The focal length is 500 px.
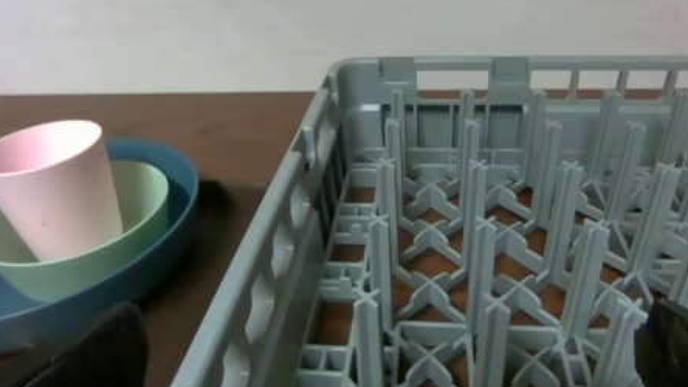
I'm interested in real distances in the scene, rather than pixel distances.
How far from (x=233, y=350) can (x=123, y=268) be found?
134mm

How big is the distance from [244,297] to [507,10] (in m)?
0.450

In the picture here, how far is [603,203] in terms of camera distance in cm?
37.1

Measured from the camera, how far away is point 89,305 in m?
0.300

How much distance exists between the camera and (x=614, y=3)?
0.498 meters

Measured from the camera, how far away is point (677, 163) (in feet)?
1.205

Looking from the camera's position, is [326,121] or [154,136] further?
[154,136]

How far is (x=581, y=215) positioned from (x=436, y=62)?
16.6 centimetres

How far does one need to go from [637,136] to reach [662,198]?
65mm

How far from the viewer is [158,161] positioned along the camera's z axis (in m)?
0.404

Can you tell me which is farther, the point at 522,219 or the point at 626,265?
the point at 522,219

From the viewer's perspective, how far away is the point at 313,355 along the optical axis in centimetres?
28.0

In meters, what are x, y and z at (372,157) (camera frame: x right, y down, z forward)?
(0.026, -0.033, 0.444)

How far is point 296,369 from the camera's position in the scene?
271 mm

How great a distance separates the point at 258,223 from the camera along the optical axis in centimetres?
24.0

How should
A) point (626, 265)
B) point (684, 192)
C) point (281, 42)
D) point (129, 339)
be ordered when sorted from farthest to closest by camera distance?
point (281, 42) → point (684, 192) → point (626, 265) → point (129, 339)

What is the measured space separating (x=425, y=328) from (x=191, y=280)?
6.63 inches

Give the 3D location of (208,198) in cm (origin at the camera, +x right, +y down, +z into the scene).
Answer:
(-11.4, 0.4, 44.0)

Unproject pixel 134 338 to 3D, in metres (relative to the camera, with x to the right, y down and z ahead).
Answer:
(-0.038, 0.026, 0.096)

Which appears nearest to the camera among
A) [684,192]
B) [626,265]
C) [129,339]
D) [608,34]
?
[129,339]

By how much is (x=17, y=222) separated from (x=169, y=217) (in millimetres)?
90

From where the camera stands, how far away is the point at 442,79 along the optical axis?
1.883 feet

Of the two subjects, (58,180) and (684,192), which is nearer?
(58,180)
